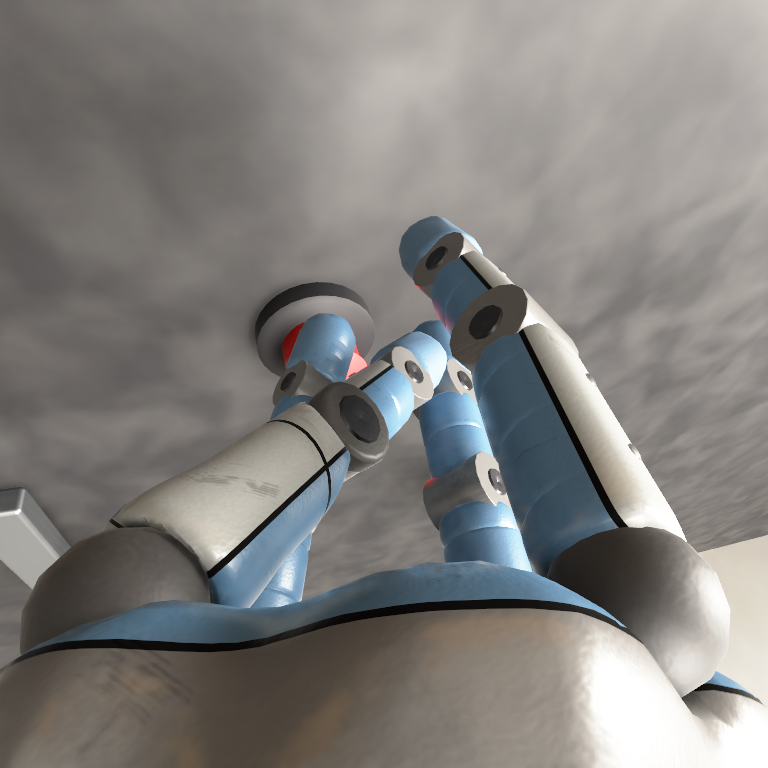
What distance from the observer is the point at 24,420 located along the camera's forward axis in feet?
0.835

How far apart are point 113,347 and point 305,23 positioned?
16.0cm

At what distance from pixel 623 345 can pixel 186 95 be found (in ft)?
0.991

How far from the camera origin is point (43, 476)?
0.955 ft

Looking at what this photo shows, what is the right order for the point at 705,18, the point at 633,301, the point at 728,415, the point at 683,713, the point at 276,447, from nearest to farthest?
the point at 683,713 < the point at 276,447 < the point at 705,18 < the point at 633,301 < the point at 728,415

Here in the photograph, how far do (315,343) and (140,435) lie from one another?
0.669 feet

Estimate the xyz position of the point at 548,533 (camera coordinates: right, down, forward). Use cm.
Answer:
(1.7, 1.5, 5.1)

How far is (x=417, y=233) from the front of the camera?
0.111 m

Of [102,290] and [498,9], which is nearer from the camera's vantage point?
[498,9]

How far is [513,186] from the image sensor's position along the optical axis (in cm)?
22.6

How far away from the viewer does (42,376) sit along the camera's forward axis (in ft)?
0.777

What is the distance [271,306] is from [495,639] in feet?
0.720

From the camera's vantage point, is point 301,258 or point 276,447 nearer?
point 276,447

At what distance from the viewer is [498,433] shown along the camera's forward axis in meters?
0.064

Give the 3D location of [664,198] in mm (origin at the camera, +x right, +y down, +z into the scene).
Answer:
(143, -94, 255)

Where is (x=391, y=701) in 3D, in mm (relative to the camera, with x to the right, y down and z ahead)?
(0, 18, 29)

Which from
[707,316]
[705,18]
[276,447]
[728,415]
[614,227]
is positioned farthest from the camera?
[728,415]

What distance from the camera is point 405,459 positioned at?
38.8cm

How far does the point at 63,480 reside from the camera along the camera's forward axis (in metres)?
0.298

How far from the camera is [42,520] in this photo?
31.0cm

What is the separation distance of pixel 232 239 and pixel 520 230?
0.136 metres

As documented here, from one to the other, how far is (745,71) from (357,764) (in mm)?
286

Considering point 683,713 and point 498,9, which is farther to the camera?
point 498,9
